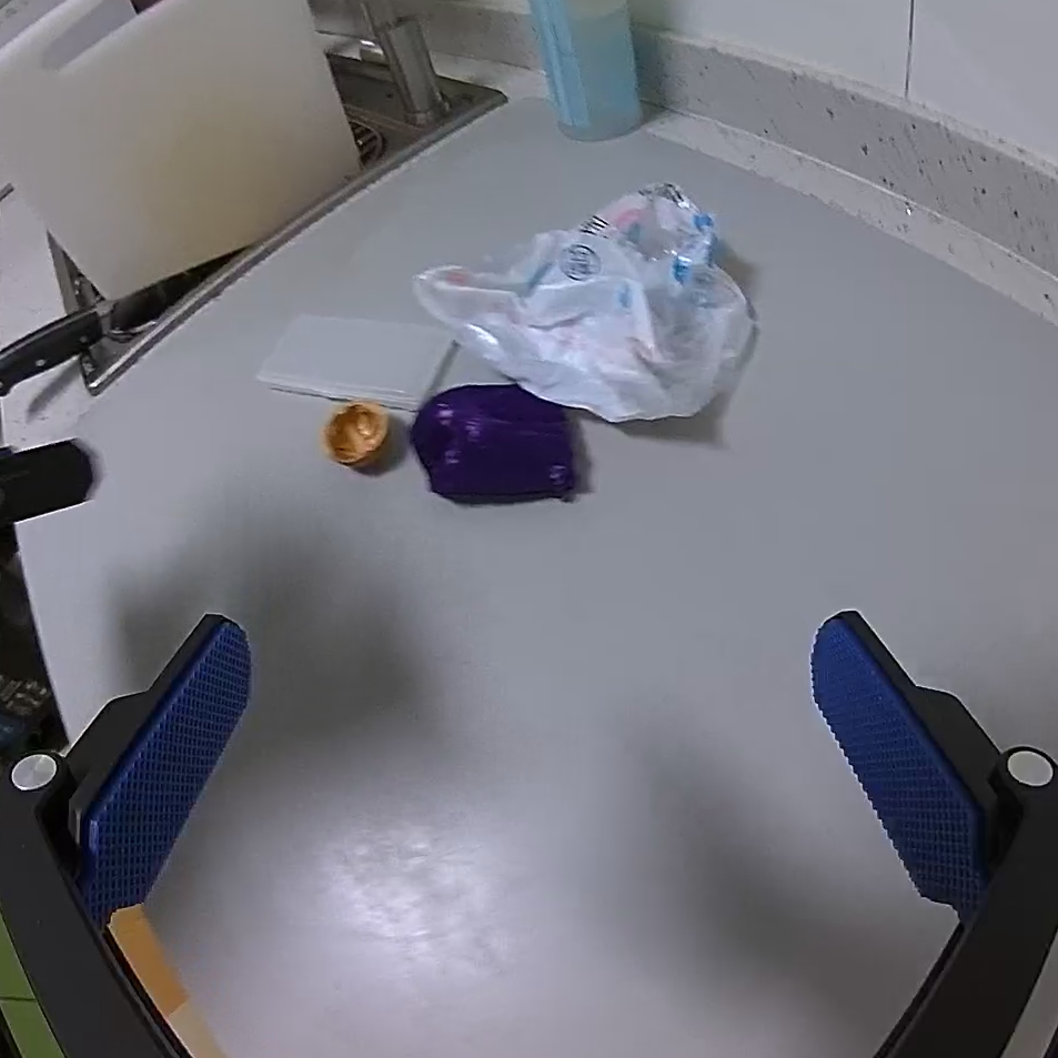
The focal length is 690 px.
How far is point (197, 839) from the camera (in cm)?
22.3
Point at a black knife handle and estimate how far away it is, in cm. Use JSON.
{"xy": [44, 350], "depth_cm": 40.9}
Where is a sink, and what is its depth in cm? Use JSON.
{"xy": [416, 111], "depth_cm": 52.4}
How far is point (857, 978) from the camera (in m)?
0.151
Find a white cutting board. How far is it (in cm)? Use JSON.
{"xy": [172, 117], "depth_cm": 38.6}
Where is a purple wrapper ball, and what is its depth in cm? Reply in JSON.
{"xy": [500, 444], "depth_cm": 28.0}
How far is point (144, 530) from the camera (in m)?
0.325
